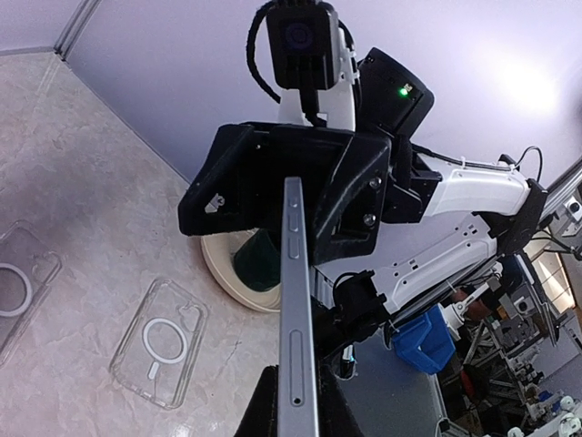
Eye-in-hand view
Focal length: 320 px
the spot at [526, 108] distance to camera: 50.9 centimeters
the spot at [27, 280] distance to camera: 23.0 centimeters
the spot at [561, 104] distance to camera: 48.8 centimeters
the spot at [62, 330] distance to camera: 23.3 centimeters
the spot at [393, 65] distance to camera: 22.1 centimeters
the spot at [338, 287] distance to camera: 51.0 centimeters
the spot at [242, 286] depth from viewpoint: 47.4 centimeters
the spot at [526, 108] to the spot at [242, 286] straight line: 64.5 centimeters
